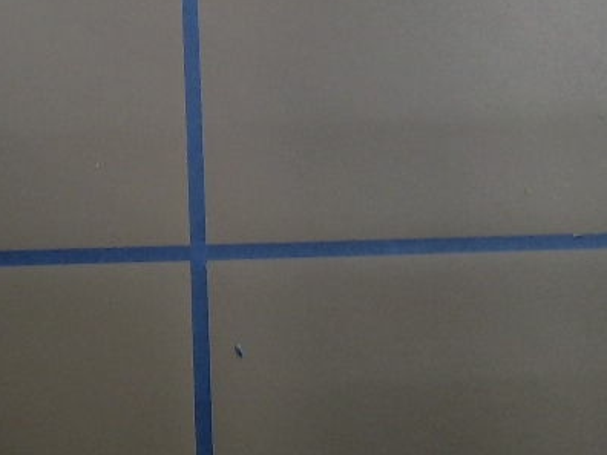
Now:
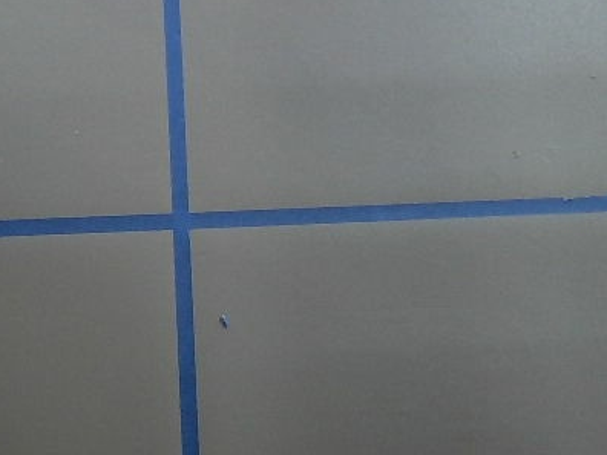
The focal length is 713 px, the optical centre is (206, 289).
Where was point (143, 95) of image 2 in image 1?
[162, 130]
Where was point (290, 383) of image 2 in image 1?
[304, 414]
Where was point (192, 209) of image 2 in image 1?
[209, 241]
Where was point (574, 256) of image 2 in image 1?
[583, 292]
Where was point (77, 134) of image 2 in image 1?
[97, 166]
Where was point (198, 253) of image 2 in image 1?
[215, 284]
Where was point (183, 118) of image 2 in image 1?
[201, 153]
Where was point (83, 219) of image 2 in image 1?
[102, 250]
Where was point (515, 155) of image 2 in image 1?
[526, 192]
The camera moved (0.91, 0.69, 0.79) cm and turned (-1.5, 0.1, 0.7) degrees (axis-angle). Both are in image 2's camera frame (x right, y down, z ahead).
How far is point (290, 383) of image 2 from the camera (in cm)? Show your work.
Same point in image 1: (304, 414)
Lens distortion: small
Corrected for the turn = (304, 414) rotated by (1.5, -0.1, -0.7) degrees = (304, 394)
Parallax in x = 304 − 290 = 14 px
Pixels from centre = 304 − 206 = 98 px
Depth = (focal length × move right − pixels from centre × move ahead) / parallax = (713 × 0.91 − 98 × 0.79) / 14 = (648.83 − 77.42) / 14 = 571.41 / 14 = 40.8 cm
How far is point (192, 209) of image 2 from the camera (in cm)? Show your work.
Same point in image 1: (209, 241)
Lens distortion: small
Corrected for the turn = (209, 241) rotated by (1.5, -0.1, -0.7) degrees = (207, 222)
Parallax in x = 207 − 192 = 15 px
Pixels from centre = 207 − 206 = 1 px
Depth = (focal length × move right − pixels from centre × move ahead) / parallax = (713 × 0.91 − 1 × 0.79) / 15 = (648.83 − 0.79) / 15 = 648.04 / 15 = 43.2 cm
